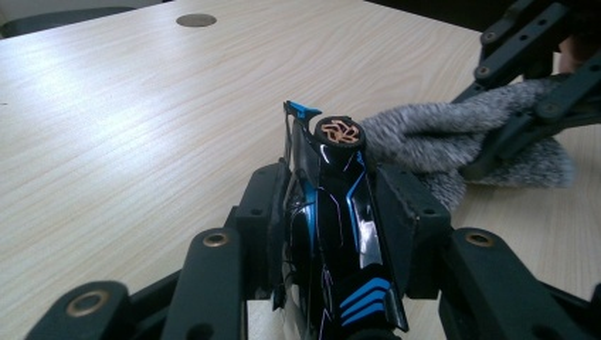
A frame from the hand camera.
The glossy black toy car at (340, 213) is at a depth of 9.1 centimeters.
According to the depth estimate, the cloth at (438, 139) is 15.5 centimeters from the camera.
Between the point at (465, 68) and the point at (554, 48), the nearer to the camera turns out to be the point at (554, 48).
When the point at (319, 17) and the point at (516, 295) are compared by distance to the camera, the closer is the point at (516, 295).
